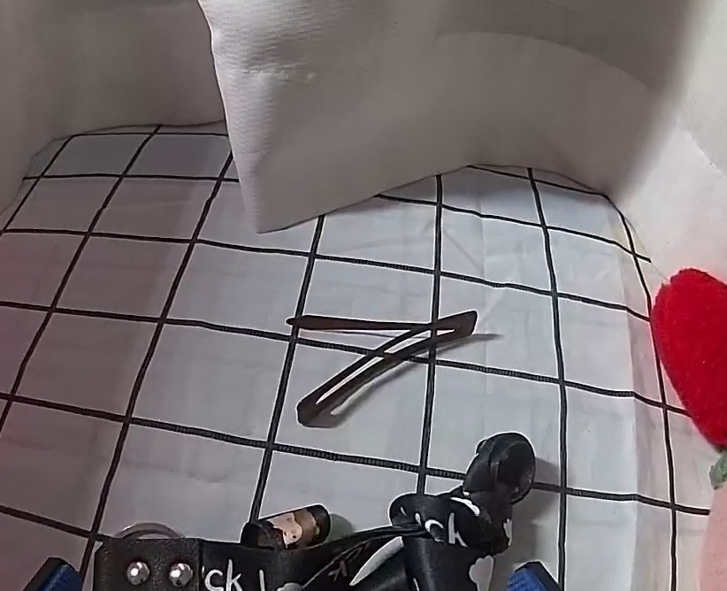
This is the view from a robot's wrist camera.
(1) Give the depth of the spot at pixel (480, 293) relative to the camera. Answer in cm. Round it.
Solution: 20
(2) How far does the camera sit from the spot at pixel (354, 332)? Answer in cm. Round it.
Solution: 19
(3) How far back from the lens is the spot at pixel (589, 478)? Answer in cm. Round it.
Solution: 16
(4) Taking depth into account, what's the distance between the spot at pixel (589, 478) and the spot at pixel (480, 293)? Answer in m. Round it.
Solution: 0.08
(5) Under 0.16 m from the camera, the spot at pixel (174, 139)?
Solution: no
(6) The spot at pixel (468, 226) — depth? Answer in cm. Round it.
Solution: 23
